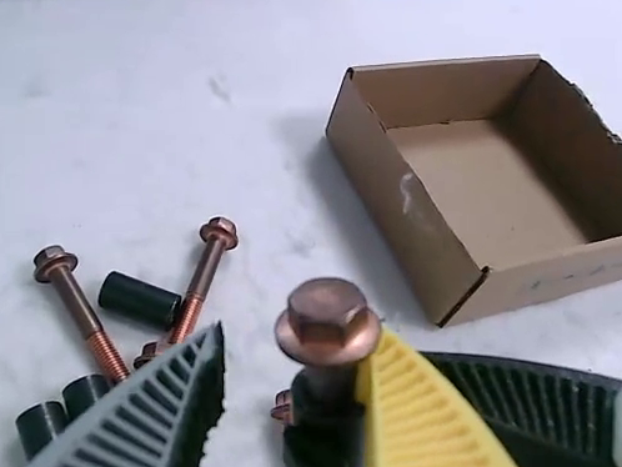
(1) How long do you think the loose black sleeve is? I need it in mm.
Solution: From one end to the other, the loose black sleeve is roughly 36 millimeters.
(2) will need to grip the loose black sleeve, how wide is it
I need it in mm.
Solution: The loose black sleeve measures 17 millimeters across.
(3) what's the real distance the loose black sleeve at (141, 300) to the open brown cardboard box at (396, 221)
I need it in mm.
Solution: The straight-line distance between the loose black sleeve and the open brown cardboard box is 140 millimeters.
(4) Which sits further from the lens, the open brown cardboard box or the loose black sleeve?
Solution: Of the loose black sleeve and the open brown cardboard box, the more distant from the viewpoint is the open brown cardboard box.
